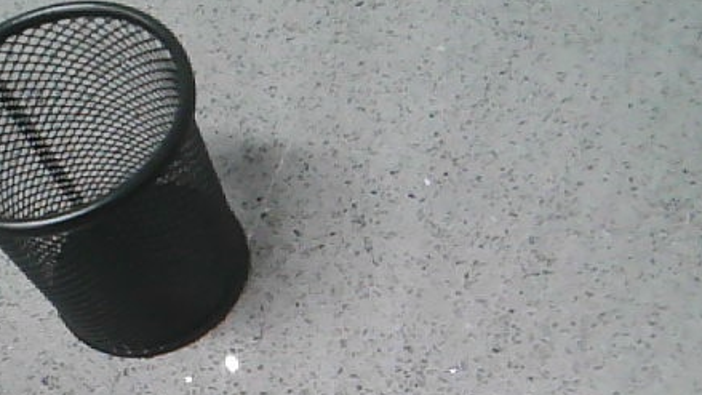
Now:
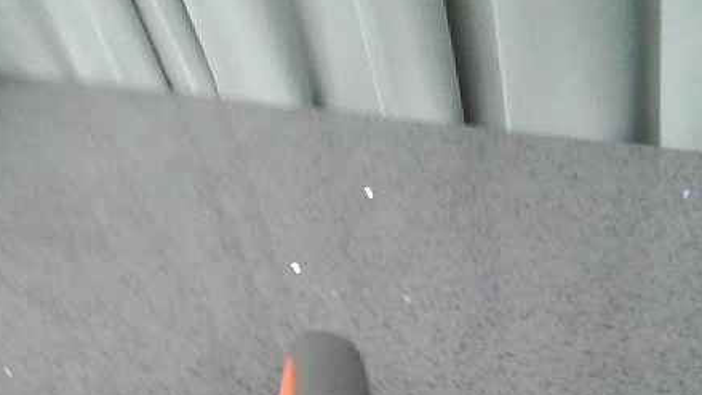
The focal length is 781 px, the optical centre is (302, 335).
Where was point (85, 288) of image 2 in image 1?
out of view
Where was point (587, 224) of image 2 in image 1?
out of view
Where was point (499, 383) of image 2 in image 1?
[199, 24]
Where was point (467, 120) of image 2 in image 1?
out of view
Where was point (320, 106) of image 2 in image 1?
out of view
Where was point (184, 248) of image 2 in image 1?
out of view
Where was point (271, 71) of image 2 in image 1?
out of view
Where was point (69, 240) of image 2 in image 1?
out of view
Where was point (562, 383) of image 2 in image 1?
[269, 13]
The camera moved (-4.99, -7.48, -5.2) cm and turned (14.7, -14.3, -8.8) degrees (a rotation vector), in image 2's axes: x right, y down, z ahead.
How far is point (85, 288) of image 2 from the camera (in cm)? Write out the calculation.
In image 1: out of view, so can't triangulate
Depth ≈ 62.7 cm
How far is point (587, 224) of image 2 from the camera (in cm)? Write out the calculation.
In image 1: out of view, so can't triangulate
Depth ≈ 52.7 cm
